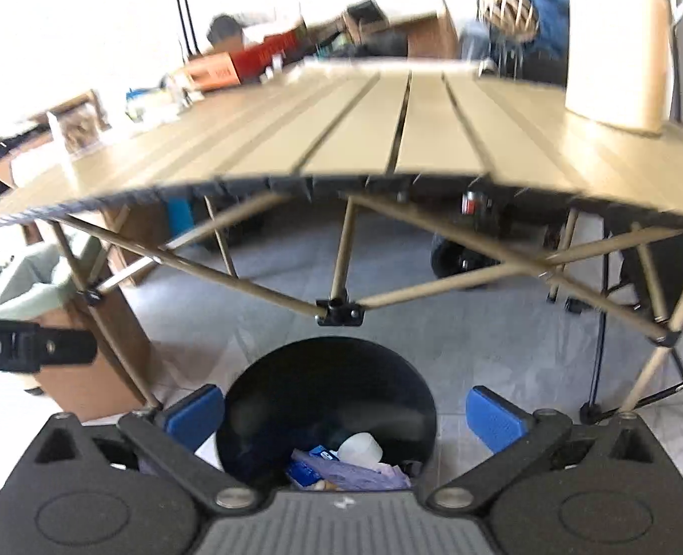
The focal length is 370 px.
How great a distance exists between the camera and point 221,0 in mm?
1013

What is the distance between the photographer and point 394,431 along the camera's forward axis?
0.48 m

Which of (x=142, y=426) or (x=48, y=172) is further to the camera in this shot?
(x=48, y=172)

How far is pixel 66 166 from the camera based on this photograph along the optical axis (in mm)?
438

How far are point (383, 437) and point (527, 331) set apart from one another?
1.438 ft

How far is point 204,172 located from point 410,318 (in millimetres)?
639

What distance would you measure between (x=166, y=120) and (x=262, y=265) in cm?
56.3

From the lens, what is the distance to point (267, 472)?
1.436 feet

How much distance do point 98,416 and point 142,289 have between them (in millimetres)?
468

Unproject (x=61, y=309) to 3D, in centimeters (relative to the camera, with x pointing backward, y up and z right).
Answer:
(-48.0, -4.4, -45.6)

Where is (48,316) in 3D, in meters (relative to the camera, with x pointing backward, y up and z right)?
(-0.475, -0.056, -0.486)

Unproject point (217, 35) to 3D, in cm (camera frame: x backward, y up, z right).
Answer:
(-100.9, 81.8, -41.6)

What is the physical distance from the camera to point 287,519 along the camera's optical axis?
0.160ft

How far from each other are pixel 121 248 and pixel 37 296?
53.7cm

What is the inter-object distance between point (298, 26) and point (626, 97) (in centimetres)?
84.6

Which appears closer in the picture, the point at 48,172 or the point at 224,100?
the point at 48,172

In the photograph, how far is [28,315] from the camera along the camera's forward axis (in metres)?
0.46

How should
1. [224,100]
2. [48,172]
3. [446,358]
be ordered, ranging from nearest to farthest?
[48,172] → [224,100] → [446,358]

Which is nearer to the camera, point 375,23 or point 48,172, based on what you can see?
point 48,172

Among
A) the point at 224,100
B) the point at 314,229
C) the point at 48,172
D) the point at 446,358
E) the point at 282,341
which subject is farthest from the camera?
the point at 314,229

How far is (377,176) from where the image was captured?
20.6 centimetres

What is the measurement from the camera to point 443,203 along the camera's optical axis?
1.23m

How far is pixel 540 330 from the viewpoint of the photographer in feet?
2.42
